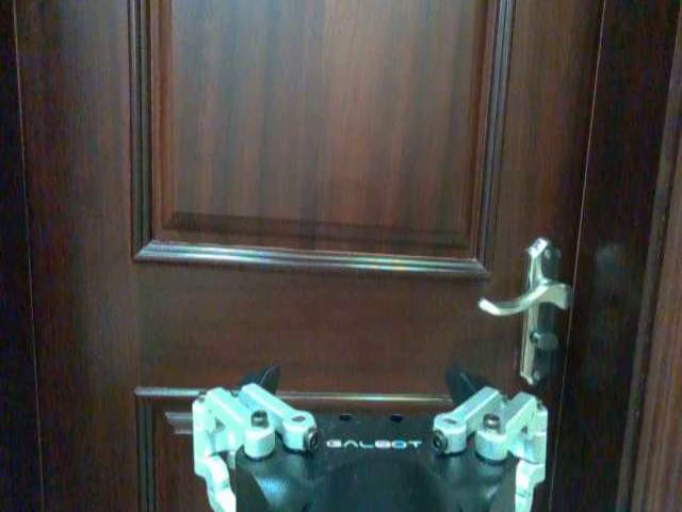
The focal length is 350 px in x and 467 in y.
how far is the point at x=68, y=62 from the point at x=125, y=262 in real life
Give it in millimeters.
Approx. 160 mm

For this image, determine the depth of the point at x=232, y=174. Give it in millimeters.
Approx. 380 mm

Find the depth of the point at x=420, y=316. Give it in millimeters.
Approx. 426 mm

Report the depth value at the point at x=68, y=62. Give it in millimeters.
Approx. 351 mm

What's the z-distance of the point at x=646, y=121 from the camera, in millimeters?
Approx. 347 mm

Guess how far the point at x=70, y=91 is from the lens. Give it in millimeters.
Approx. 354 mm

